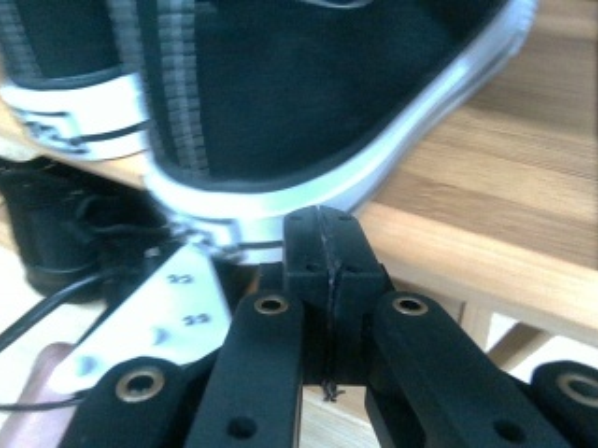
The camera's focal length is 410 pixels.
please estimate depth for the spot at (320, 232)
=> 9.4 cm.
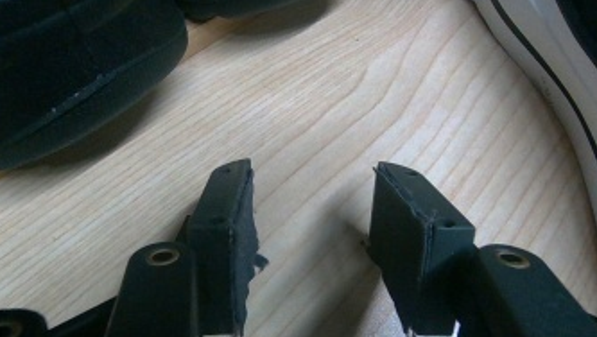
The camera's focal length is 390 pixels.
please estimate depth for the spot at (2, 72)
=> 7.8 cm.
